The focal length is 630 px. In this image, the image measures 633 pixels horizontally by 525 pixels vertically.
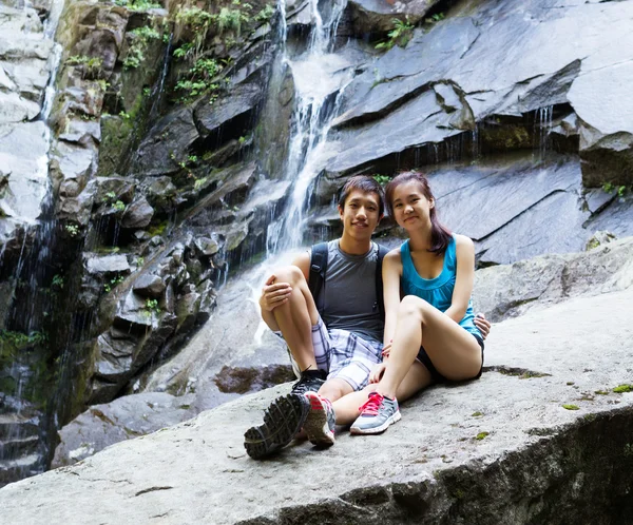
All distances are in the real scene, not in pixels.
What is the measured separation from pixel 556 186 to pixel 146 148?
26.9 feet

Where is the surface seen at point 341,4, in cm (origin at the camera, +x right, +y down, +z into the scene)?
(56, -580, 1419)

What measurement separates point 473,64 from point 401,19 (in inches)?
108

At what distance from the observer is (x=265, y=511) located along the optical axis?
2010 mm

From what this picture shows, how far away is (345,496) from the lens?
2.05m

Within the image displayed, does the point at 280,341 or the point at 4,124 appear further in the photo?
the point at 4,124

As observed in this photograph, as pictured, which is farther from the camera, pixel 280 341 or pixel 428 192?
pixel 280 341

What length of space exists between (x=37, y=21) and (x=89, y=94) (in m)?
3.49

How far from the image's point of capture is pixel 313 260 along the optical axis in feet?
11.7

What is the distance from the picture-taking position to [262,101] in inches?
523

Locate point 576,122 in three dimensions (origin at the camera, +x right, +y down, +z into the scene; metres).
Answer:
(3.78, -2.03, 9.18)

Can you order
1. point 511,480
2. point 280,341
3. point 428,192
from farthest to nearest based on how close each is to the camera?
point 280,341 > point 428,192 > point 511,480

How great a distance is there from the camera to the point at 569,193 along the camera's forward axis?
351 inches

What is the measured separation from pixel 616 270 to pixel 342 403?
14.0 feet

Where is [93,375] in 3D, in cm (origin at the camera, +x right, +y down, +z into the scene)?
(-331, 168, 935)

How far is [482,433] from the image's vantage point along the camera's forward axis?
2428mm

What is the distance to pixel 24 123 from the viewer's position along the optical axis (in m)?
12.2

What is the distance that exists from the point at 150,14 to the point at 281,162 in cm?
524

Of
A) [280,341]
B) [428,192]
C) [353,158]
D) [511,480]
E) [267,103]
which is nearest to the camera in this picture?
[511,480]

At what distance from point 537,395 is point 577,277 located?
13.4 feet

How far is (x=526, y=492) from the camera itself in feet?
7.53

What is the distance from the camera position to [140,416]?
7.48m

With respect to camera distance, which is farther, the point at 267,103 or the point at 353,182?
the point at 267,103
